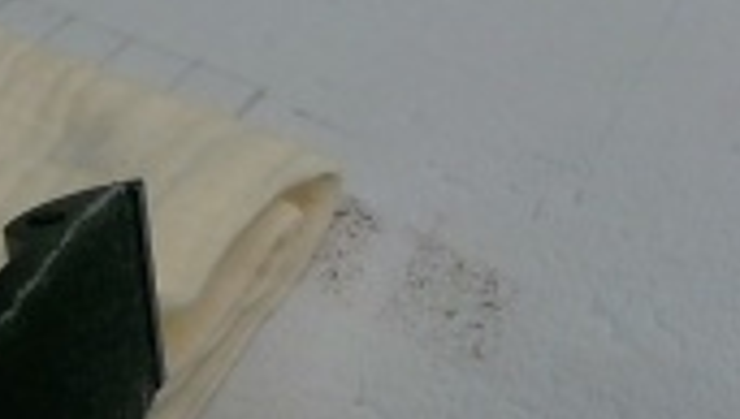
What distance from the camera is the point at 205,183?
6.66 inches

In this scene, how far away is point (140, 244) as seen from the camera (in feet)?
0.333

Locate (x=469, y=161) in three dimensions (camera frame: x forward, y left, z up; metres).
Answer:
(0.203, -0.022, 0.010)

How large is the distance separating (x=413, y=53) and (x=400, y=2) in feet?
0.067

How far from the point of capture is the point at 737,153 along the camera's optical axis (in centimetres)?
20.1

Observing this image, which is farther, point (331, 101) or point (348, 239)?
point (331, 101)

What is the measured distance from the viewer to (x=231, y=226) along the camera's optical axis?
163 millimetres

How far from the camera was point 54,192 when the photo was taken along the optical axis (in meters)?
0.174

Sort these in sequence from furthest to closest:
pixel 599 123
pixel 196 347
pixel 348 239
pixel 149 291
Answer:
1. pixel 599 123
2. pixel 348 239
3. pixel 196 347
4. pixel 149 291

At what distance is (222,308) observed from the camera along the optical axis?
0.167 m

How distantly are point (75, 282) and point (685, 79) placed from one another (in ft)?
0.561

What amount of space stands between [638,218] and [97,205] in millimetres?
127

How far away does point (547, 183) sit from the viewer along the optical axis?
19.8cm

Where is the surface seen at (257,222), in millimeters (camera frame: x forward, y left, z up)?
(167, 19, -2)

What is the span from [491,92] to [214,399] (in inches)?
3.78

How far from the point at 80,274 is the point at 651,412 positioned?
0.361 feet

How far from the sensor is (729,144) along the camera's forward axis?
8.00 inches

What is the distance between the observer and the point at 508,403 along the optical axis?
164mm

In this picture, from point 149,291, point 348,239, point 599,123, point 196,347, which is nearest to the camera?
point 149,291

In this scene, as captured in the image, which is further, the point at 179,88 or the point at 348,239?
the point at 179,88

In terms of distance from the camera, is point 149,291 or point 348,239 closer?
point 149,291

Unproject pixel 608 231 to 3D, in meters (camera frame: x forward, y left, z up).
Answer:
(0.189, -0.048, -0.004)

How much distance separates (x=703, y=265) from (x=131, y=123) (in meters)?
0.114
